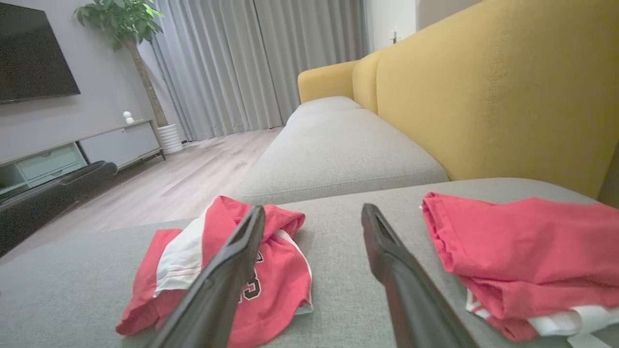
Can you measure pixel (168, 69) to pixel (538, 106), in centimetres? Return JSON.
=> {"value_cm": 414}
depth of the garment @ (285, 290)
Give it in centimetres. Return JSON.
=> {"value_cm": 21}
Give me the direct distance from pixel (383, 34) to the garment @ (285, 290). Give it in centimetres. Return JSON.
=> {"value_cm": 268}
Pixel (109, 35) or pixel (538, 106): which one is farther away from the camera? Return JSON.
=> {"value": "pixel (109, 35)"}
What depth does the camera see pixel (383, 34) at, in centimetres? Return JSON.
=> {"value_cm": 224}
